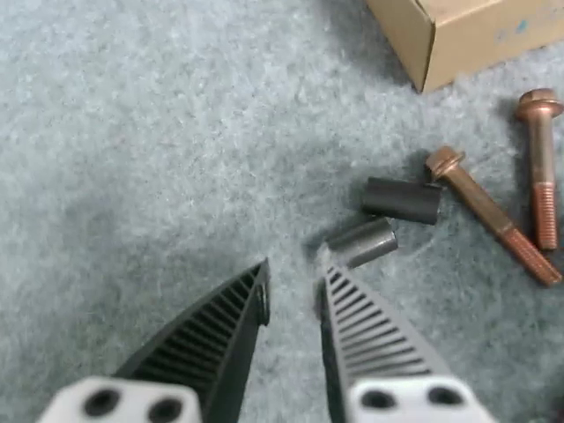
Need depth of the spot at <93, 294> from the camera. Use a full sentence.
From the lens, the spot at <93, 294> is about 20.8 cm away.
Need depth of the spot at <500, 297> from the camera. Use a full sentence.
From the lens, the spot at <500, 297> is about 17.0 cm away.
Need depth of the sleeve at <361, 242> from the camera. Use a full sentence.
From the lens, the sleeve at <361, 242> is about 17.4 cm away.
